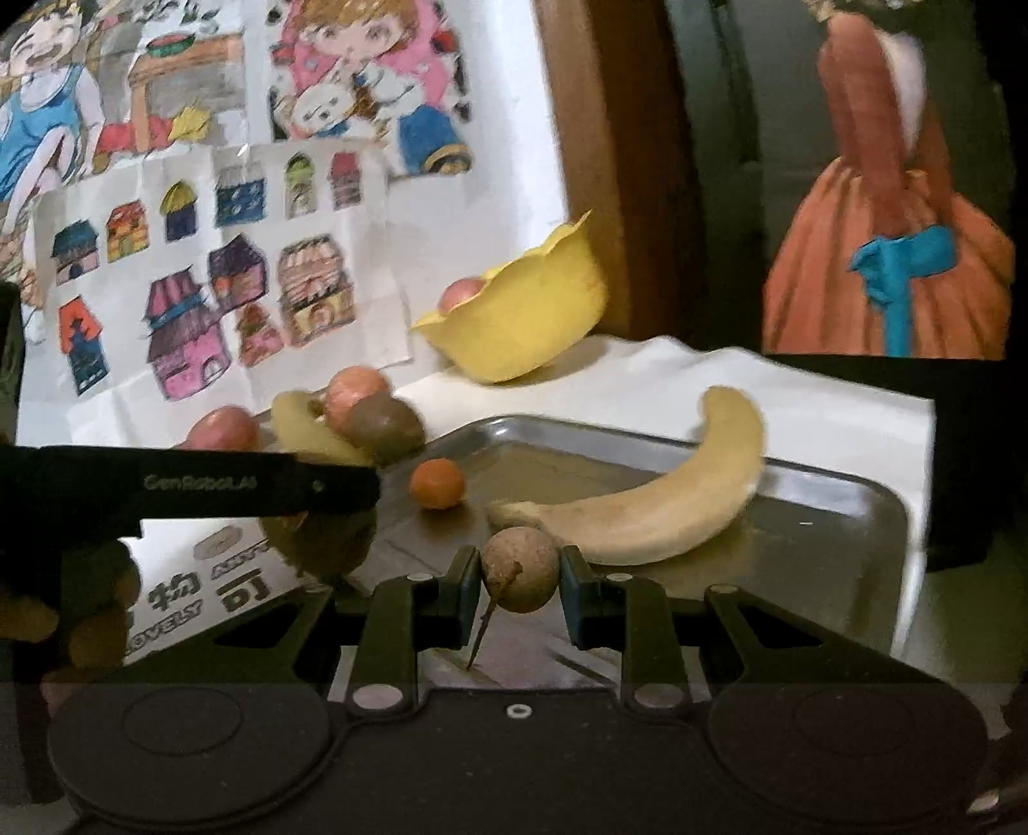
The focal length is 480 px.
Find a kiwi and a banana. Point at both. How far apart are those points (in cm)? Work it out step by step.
Kiwi: pixel (383, 427), depth ≈ 32.4 cm
Banana: pixel (658, 520), depth ≈ 19.9 cm
Offset across the image ≈ 16.0 cm
Depth offset = 32.4 - 19.9 = 12.5 cm
Distance = sqrt(offset across the image^2 + depth offset^2) = sqrt(16.0^2 + 12.5^2) = 20.3 cm
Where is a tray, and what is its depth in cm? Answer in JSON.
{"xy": [819, 543], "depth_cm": 19.3}
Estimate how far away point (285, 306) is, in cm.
40.7
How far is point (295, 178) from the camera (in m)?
0.376
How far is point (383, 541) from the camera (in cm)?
26.1
